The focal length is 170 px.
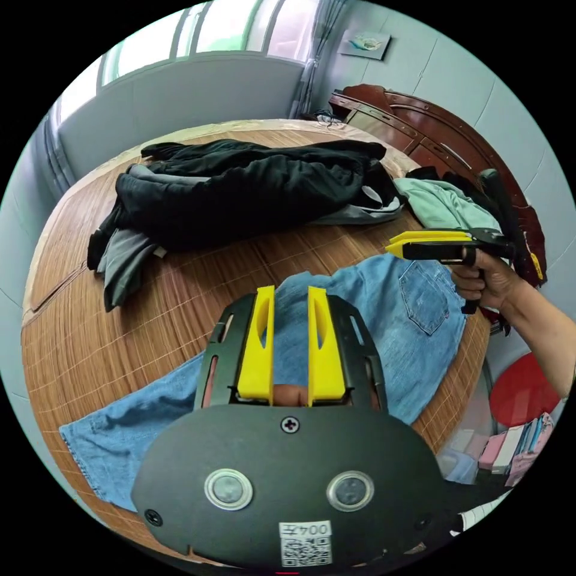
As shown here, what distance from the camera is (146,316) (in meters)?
0.262

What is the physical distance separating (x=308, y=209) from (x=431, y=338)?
1.411 feet

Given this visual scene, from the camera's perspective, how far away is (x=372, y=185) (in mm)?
511

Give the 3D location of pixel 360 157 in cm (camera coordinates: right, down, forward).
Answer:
(28.3, -54.7, 51.2)

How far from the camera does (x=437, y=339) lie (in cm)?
31.3

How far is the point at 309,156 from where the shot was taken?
461mm

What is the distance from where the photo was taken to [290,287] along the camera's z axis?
273 millimetres

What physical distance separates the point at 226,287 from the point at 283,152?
493mm

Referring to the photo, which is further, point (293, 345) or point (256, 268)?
point (256, 268)

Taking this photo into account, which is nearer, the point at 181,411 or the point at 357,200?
the point at 181,411

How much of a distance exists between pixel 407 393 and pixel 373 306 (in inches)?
8.04

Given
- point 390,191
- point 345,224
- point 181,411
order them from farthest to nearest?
1. point 390,191
2. point 345,224
3. point 181,411

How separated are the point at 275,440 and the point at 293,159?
63.7 centimetres

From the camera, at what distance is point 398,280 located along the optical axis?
1.157 ft

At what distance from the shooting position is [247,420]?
0.047 metres

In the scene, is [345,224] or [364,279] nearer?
[364,279]

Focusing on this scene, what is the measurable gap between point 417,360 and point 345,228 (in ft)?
1.279

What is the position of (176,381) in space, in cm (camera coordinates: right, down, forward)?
(-18.3, 14.1, 21.3)

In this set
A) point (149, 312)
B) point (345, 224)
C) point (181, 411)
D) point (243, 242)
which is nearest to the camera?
point (181, 411)

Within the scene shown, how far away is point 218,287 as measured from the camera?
0.316m

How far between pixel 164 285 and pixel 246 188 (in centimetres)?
25.0

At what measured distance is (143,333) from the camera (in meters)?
0.248

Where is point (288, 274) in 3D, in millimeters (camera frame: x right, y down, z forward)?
(-2, -41, 356)
